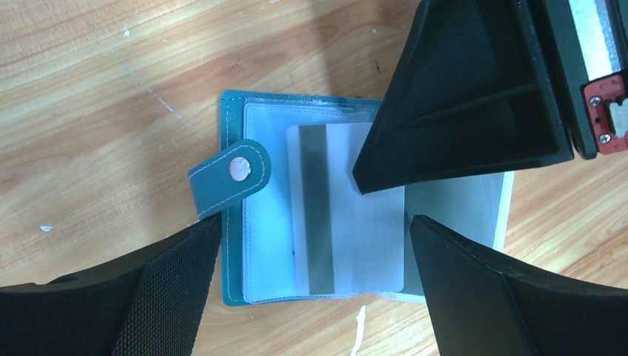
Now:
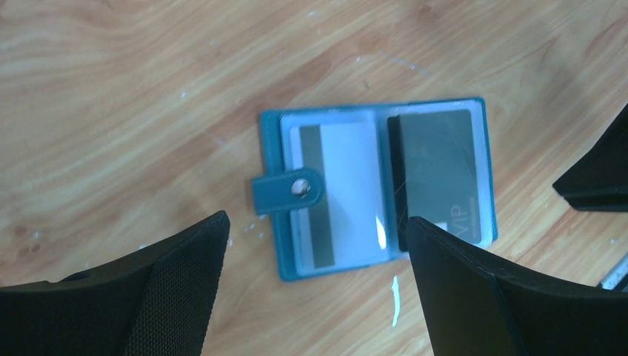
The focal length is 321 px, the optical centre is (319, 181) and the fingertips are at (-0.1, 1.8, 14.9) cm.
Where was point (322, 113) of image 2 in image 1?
[304, 102]
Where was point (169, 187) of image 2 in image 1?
[92, 154]
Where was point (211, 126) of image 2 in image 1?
[161, 84]
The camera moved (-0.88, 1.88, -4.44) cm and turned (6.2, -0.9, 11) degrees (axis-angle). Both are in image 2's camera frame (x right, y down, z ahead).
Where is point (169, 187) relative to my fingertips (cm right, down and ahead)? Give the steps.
Same point in image 1: (92, 154)
Lens distortion: small
Without the rotation = (92, 154) rotated by (-6.2, 0.9, -11) degrees = (101, 232)
Parallax in x = 101 - 169 = -68 px
Pixels from centre = 101 - 319 = -218 px
Depth = (focal length · move right - pixels from centre · move ahead) / parallax = (321 · (-0.88) - (-218) · (-4.44)) / (-68) = (-282.48 - 967.92) / (-68) = -1250.4 / (-68) = 18.4 cm
Right of the camera = (x - centre x) · depth / focal length = (169 - 319) · 18.4 / 321 = -8.6 cm
Down from the camera = (y - centre y) · depth / focal length = (187 - 181) · 18.4 / 321 = 0.3 cm
Offset = (right, down, depth) - fingertips = (-8.6, 0.3, 18.4) - (-0.1, 1.8, 14.9) = (-8.5, -1.5, 3.5) cm
Between the fingers? no
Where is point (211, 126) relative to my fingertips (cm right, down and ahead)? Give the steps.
Same point in image 1: (161, 84)
Lens distortion: small
Without the rotation = (161, 84) rotated by (-6.2, 0.9, -11) degrees = (159, 151)
Parallax in x = 159 - 211 = -52 px
Pixels from centre = 159 - 319 = -160 px
Depth = (focal length · move right - pixels from centre · move ahead) / parallax = (321 · (-0.88) - (-160) · (-4.44)) / (-52) = (-282.48 - 710.4) / (-52) = -992.88 / (-52) = 19.1 cm
Right of the camera = (x - centre x) · depth / focal length = (211 - 319) · 19.1 / 321 = -6.4 cm
Down from the camera = (y - centre y) · depth / focal length = (126 - 181) · 19.1 / 321 = -3.3 cm
Offset = (right, down, depth) - fingertips = (-6.4, -3.3, 19.1) - (-0.1, 1.8, 14.9) = (-6.3, -5.1, 4.2) cm
Between the fingers? no
